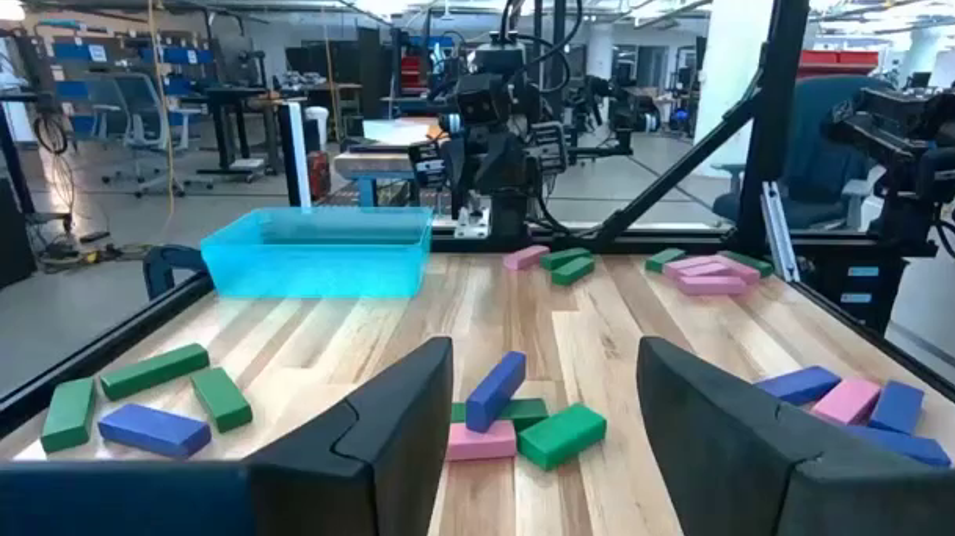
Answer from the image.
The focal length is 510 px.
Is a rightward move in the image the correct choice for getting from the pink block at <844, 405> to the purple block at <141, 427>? no
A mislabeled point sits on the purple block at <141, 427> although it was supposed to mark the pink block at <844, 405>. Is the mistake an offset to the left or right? left
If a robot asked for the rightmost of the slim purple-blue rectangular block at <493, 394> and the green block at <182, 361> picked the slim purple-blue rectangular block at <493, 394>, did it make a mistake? no
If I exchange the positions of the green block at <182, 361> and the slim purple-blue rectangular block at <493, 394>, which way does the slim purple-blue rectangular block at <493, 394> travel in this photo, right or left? left
